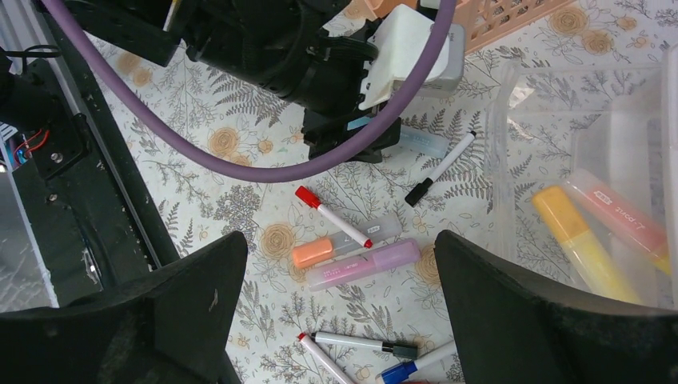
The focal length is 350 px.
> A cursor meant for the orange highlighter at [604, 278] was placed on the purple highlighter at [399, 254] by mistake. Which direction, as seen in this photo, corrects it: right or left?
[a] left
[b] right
[b]
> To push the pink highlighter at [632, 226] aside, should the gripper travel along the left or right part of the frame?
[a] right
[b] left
[a]
